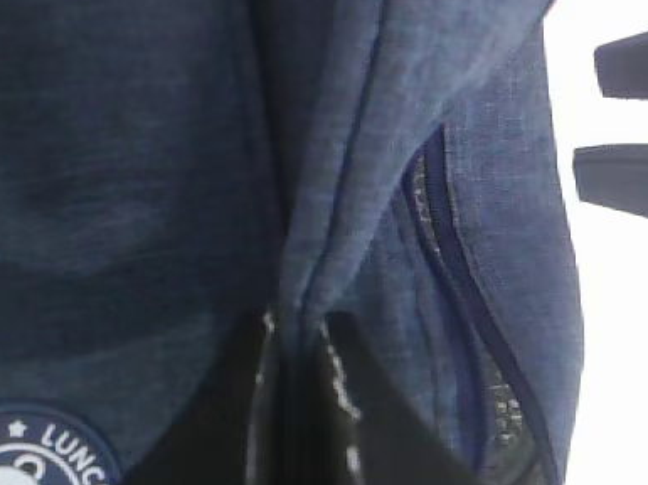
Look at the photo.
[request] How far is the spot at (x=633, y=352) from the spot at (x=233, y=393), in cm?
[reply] 46.3 centimetres
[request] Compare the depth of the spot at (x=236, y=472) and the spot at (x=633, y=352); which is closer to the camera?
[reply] The spot at (x=236, y=472)
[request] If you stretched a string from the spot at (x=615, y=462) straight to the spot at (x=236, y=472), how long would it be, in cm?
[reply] 47.1 centimetres
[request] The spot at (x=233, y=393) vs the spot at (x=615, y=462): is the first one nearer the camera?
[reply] Yes
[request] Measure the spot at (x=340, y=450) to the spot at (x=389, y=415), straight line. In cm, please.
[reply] 0.7 centimetres
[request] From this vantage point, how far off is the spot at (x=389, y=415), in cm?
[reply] 9.1 centimetres
